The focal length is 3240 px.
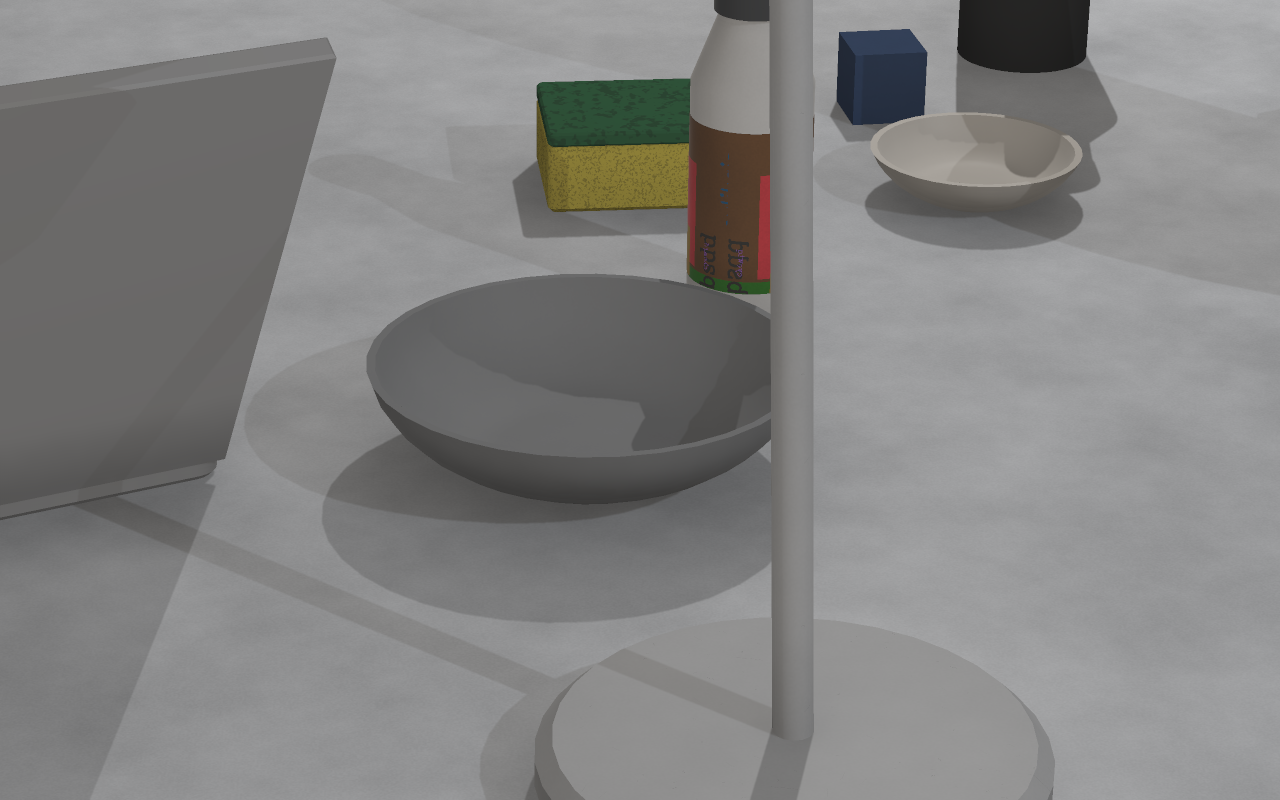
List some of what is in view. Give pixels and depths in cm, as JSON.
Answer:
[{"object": "cube", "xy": [881, 76], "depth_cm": 141.2}]

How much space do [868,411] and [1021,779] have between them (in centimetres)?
27.8

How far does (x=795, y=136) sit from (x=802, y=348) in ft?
0.192

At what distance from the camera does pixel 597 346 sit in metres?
1.163

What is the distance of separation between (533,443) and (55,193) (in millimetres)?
238

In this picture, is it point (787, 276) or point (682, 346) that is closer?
point (787, 276)

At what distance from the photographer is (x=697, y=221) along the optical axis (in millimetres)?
1208

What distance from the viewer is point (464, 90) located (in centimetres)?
145.5

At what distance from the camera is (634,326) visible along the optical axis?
3.821ft

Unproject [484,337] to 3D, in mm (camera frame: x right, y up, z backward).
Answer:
(-55, 22, -1155)

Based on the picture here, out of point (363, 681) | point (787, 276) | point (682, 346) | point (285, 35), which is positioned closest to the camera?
point (787, 276)

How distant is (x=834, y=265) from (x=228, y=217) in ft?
1.175

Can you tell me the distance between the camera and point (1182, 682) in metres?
0.980

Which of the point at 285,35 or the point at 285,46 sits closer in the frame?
the point at 285,46

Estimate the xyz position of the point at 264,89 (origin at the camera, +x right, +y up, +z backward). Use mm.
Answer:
(-108, 89, -931)

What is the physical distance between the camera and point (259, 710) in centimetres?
95.9

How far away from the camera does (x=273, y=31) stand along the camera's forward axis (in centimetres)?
152.6

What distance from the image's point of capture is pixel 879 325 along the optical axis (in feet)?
4.008
